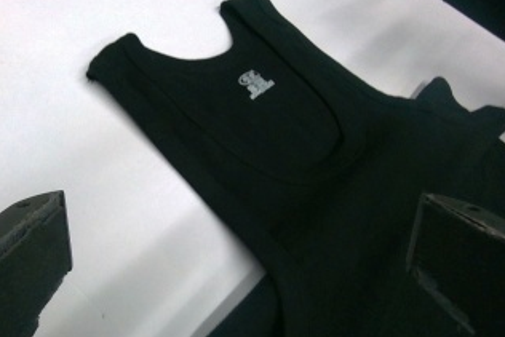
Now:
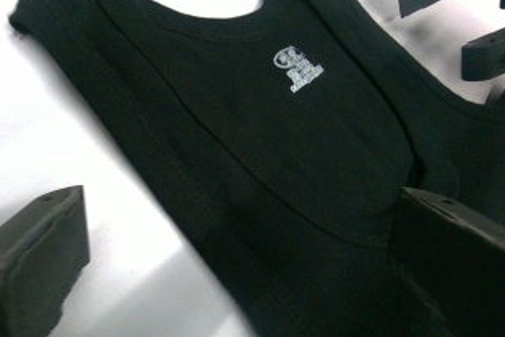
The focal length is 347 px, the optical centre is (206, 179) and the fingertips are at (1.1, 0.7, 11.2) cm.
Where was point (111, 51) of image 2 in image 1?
[139, 86]
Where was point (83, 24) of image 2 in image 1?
[123, 72]
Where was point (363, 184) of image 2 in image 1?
[299, 151]
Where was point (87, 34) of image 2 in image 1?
[126, 77]
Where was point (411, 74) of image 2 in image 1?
[342, 79]
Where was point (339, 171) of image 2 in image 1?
[282, 144]
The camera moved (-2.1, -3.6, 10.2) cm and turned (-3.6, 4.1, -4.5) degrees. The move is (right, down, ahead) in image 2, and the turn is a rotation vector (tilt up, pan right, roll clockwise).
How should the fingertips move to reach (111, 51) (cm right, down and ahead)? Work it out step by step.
In image 1: (139, 86)
Lens distortion: small
Without the rotation = (139, 86) rotated by (3.6, -4.1, 4.5) degrees = (120, 54)
Shift in x = 120 - 111 = 9 px, too small to triangulate
Depth by eye ≈ 14.1 cm
Right of the camera = (x - centre x) * depth / focal length = (111 - 206) * 14.1 / 347 = -3.9 cm
Down from the camera = (y - centre y) * depth / focal length = (51 - 179) * 14.1 / 347 = -5.2 cm
Offset = (right, down, depth) - fingertips = (-3.9, -5.2, 14.1) - (1.1, 0.7, 11.2) = (-5.0, -5.9, 2.9) cm
Between the fingers? no
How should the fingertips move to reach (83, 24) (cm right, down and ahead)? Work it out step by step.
In image 1: (123, 72)
Lens distortion: small
Without the rotation = (123, 72) rotated by (3.6, -4.1, 4.5) degrees = (104, 38)
Shift in x = 104 - 83 = 21 px
Pixels from centre = 104 - 206 = -102 px
Depth = (focal length * move right - pixels from centre * move ahead) / shift = (347 * (-2.1) - (-102) * 10.2) / 21 = (-728.7 - (-1040.4)) / 21 = 311.7 / 21 = 14.8 cm
Right of the camera = (x - centre x) * depth / focal length = (83 - 206) * 14.8 / 347 = -5.2 cm
Down from the camera = (y - centre y) * depth / focal length = (24 - 179) * 14.8 / 347 = -6.6 cm
Offset = (right, down, depth) - fingertips = (-5.2, -6.6, 14.8) - (1.1, 0.7, 11.2) = (-6.3, -7.3, 3.6) cm
Between the fingers? no
